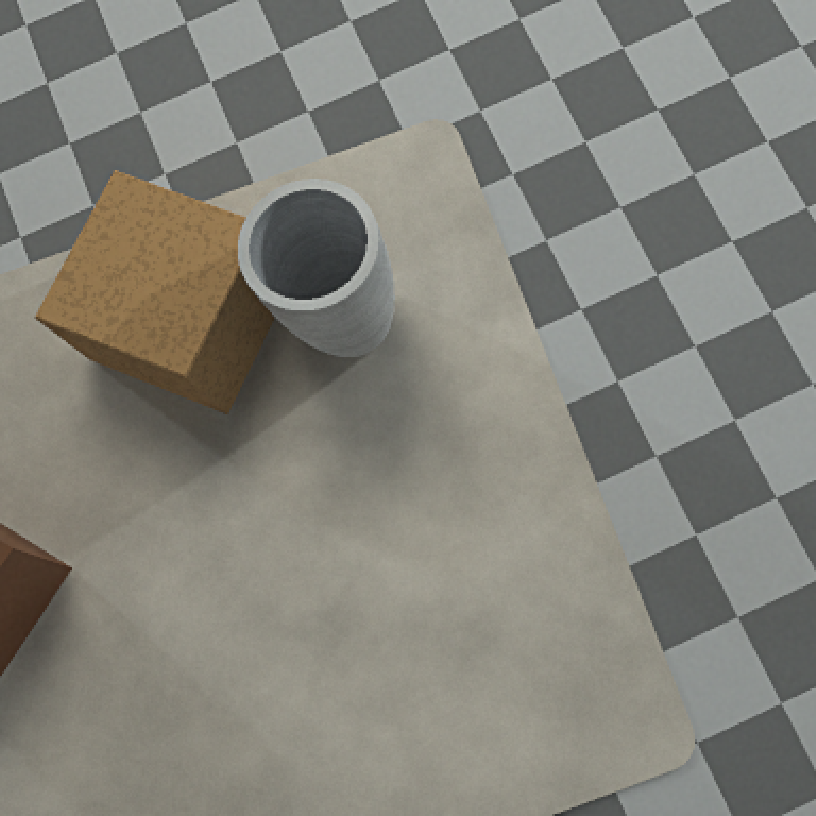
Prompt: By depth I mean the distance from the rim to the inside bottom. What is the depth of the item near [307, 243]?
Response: roughly 3.4 in

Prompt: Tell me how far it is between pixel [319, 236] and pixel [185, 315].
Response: roughly 2.8 in

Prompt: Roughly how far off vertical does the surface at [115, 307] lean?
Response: roughly 90°

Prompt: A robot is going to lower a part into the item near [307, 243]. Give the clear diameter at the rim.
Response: roughly 2.0 in

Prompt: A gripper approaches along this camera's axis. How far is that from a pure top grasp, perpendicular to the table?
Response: roughly 19°

